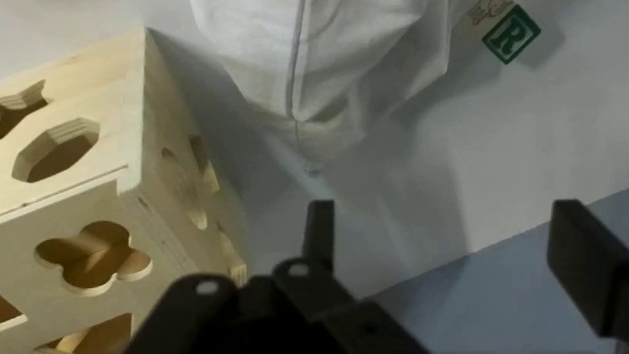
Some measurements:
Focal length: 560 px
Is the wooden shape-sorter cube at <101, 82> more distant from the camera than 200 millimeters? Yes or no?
Yes

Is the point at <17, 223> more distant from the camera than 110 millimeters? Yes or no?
Yes

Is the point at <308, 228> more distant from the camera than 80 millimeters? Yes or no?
Yes

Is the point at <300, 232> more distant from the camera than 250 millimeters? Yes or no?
Yes

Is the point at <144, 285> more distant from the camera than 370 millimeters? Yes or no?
No

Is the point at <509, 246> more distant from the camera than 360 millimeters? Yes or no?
Yes

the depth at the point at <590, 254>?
137 millimeters

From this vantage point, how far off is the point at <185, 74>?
342 millimeters

